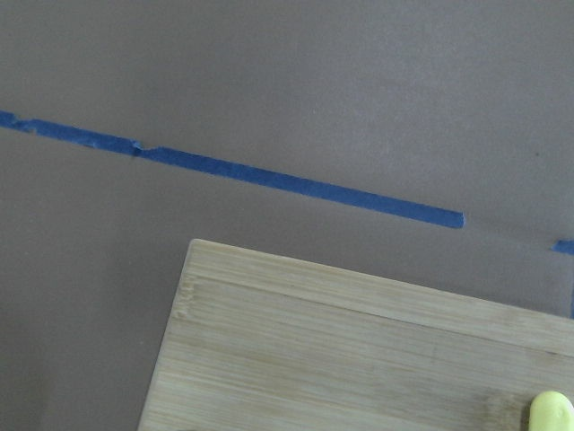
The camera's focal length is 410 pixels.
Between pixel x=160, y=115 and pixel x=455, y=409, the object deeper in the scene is pixel x=160, y=115.
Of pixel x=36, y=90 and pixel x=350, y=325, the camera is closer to pixel x=350, y=325.
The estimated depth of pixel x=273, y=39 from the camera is 268 mm.
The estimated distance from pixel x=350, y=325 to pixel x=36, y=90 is 236 mm.
